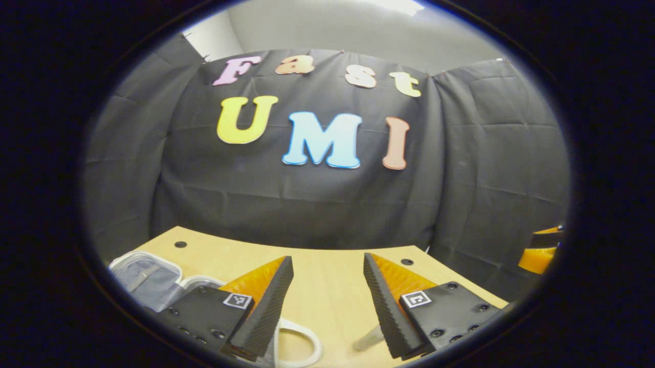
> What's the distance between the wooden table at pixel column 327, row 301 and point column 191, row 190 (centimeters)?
97.0 centimeters or so.
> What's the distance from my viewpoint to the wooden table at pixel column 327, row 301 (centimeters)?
About 32.1 centimeters.
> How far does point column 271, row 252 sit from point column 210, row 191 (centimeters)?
It's about 54.9 centimeters.
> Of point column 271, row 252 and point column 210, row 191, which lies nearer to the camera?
The nearer one is point column 271, row 252.
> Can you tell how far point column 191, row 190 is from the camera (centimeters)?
It's roughly 72.6 centimeters from the lens.
